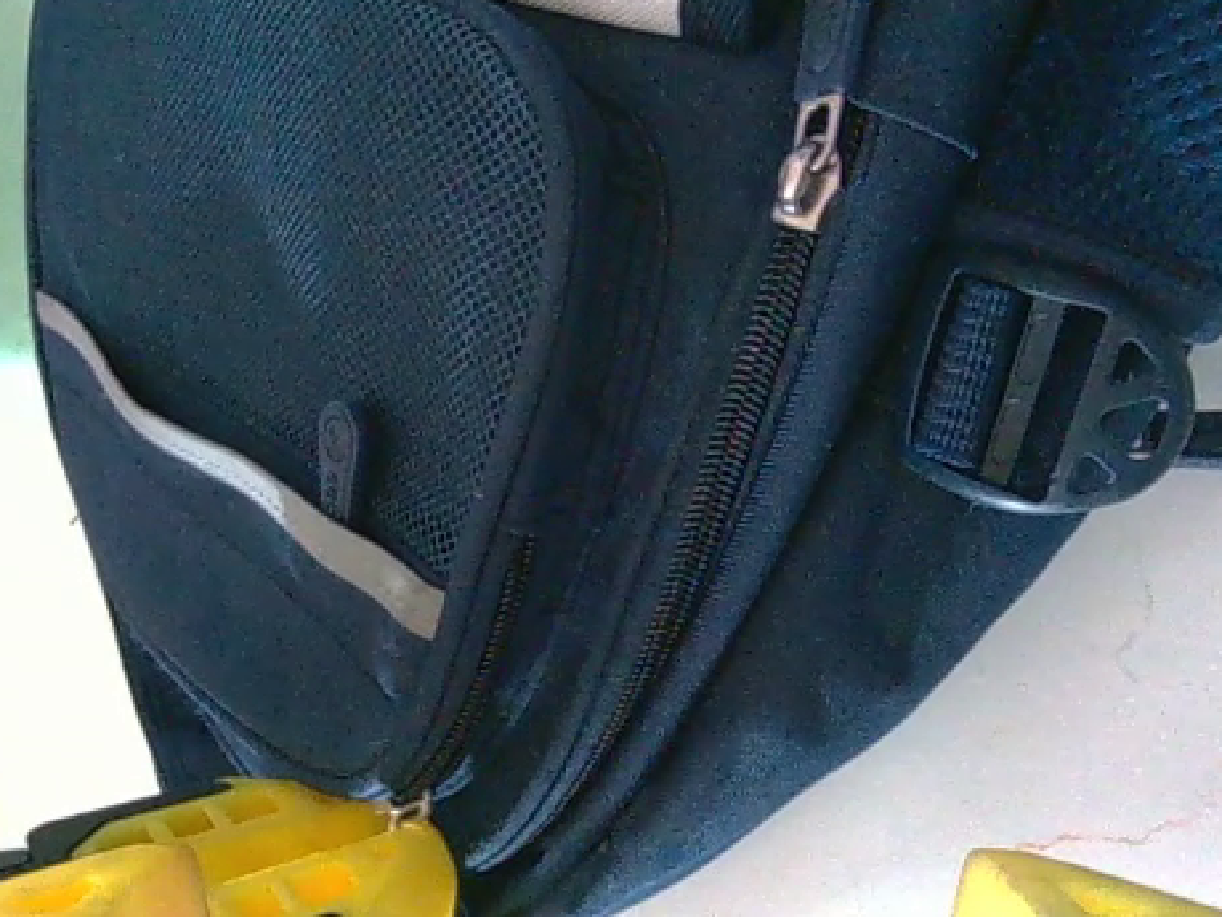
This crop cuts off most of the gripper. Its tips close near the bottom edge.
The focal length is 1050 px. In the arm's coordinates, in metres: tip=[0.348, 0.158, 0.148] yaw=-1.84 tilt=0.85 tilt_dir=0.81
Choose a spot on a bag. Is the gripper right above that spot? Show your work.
Bag: pixel (575, 410)
Where the gripper would land: (1101, 656)
Gap right in the image ~ -0.053 m
Gap up in the image ~ 0.043 m
Image right, in the arm's axes = (cos(yaw), sin(yaw)) = (cos(-1.84), sin(-1.84)) = (-0.266, -0.964)
Image up, in the arm's axes = (-sin(yaw), cos(yaw)) = (0.964, -0.266)
Move = gap right * image right + gap up * image up = -0.053 * (-0.266, -0.964) + 0.043 * (0.964, -0.266) = (0.056, 0.040) m
New position = tip + move = (0.348, 0.158) + (0.056, 0.040) = (0.404, 0.198) m
Length of the move = sqrt(0.056**2 + 0.040**2) = 0.069 m
Lined up (within 0.02 m)? 0.069 >= 0.02, so no
